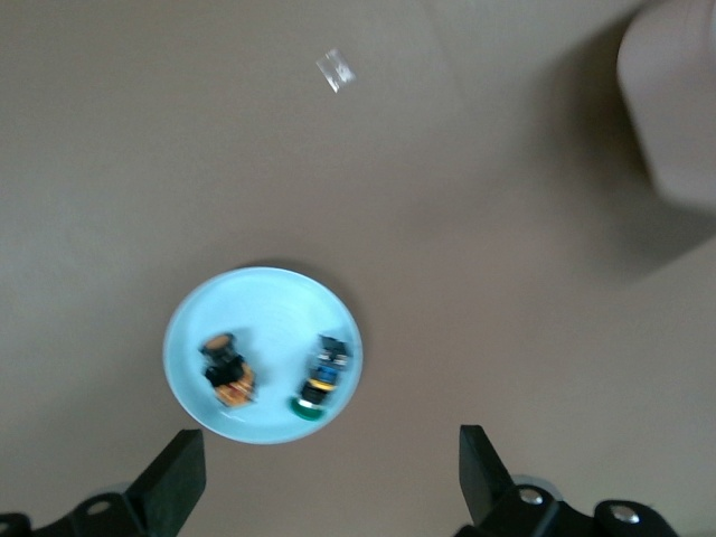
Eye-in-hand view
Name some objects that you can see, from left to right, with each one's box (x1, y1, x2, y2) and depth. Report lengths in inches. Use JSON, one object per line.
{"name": "light blue plate", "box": [163, 267, 362, 444], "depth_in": 16.7}
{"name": "brown black toy figure", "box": [199, 333, 255, 407], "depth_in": 16.0}
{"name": "blue black toy figure", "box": [291, 336, 348, 421], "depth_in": 16.2}
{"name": "clear plastic piece", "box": [317, 49, 356, 93], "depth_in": 15.0}
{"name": "white plastic container", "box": [618, 0, 716, 209], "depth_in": 13.1}

